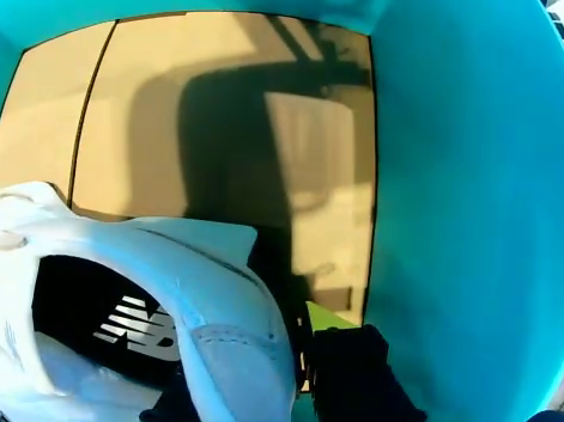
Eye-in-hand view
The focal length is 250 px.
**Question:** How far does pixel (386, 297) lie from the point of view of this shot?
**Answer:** ~13.7 cm

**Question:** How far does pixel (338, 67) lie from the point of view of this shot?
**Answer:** ~15.7 cm

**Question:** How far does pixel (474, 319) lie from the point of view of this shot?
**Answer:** ~6.7 cm

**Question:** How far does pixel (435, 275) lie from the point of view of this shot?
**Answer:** ~9.7 cm

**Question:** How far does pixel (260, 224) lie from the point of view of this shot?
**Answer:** ~15.0 cm

